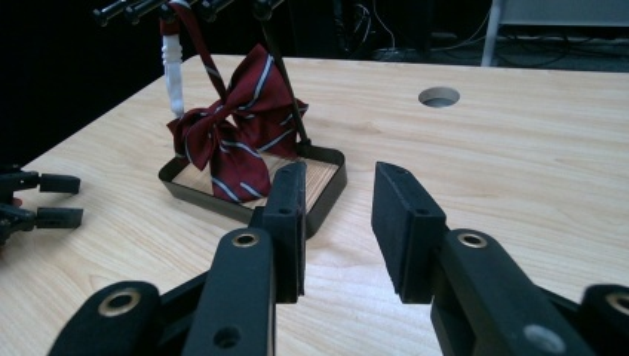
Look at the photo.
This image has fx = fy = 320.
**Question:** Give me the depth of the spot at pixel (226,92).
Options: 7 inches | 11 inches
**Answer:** 11 inches

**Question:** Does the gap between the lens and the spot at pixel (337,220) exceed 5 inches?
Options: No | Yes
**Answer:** Yes

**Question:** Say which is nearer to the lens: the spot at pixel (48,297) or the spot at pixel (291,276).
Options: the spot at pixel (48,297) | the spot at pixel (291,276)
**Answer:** the spot at pixel (291,276)

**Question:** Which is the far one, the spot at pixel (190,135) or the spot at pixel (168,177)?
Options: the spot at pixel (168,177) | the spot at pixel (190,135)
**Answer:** the spot at pixel (168,177)

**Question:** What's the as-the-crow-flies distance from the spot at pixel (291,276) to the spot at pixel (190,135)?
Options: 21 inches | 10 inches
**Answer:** 10 inches

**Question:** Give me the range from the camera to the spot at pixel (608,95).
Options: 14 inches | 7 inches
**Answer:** 14 inches

